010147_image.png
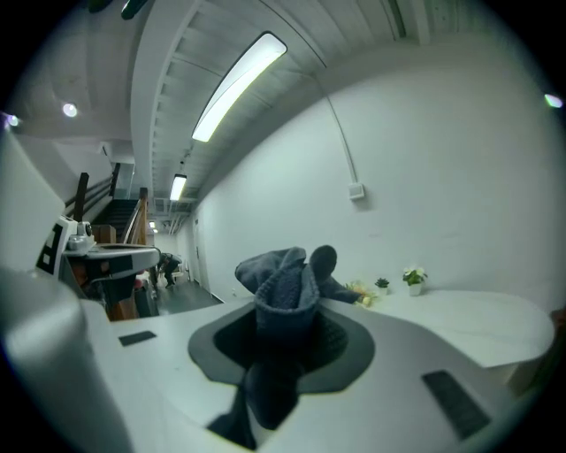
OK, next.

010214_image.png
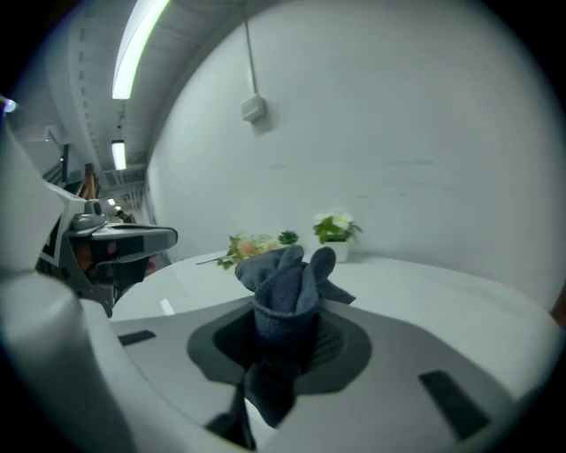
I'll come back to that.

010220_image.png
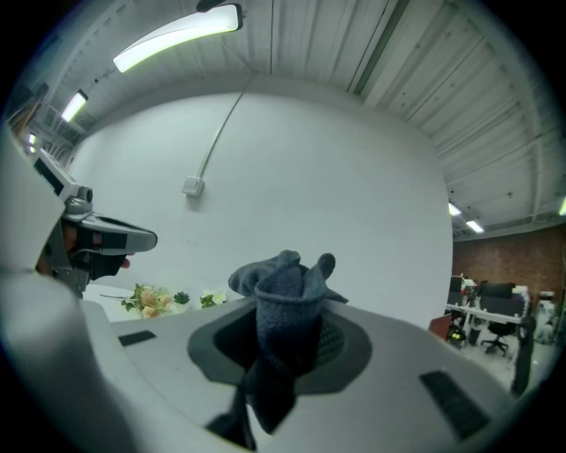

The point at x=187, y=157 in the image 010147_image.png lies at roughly one thousand seven hundred seventy-four millimetres from the camera.
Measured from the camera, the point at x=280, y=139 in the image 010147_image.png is one thousand one hundred eleven millimetres away.
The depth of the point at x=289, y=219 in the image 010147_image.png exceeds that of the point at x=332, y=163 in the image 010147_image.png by two hundred sixty-one millimetres.
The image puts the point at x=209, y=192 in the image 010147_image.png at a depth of two thousand four hundred seventy-two millimetres.
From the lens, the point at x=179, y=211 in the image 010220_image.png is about five hundred seventy-one millimetres away.
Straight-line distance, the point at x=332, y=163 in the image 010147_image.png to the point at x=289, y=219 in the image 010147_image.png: five hundred twenty-seven millimetres.
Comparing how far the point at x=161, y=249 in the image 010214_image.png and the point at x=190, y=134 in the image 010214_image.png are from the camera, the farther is the point at x=190, y=134 in the image 010214_image.png.
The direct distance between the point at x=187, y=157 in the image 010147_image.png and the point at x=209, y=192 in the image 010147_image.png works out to eight hundred twenty-four millimetres.
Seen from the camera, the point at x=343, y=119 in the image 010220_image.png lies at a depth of seven hundred thirty-five millimetres.
